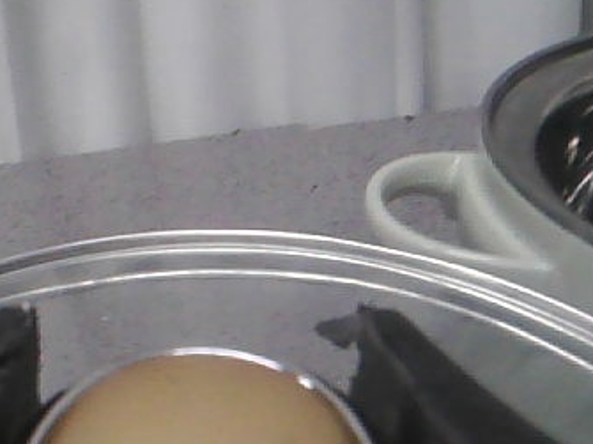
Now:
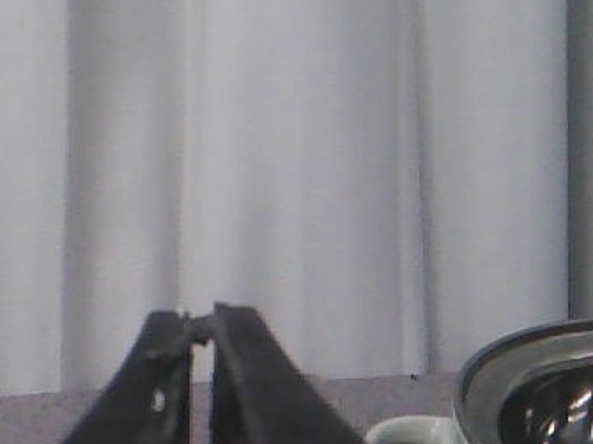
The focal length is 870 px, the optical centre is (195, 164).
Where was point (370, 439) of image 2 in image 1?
[374, 187]
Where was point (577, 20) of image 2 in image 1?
out of view
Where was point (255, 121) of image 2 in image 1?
out of view
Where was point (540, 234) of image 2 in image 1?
out of view
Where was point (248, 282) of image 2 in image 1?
[222, 25]
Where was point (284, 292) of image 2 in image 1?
[264, 34]
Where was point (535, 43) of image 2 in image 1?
out of view
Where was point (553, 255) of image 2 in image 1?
out of view
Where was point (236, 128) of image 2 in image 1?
out of view
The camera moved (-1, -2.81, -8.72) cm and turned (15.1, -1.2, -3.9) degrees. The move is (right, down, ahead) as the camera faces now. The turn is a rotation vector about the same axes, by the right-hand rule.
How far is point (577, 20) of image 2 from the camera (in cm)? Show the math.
Match in image 1: out of view, so can't triangulate
Depth by eye ≈ 70.1 cm
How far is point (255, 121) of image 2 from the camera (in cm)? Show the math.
Match in image 1: out of view, so can't triangulate
Depth by eye ≈ 67.0 cm
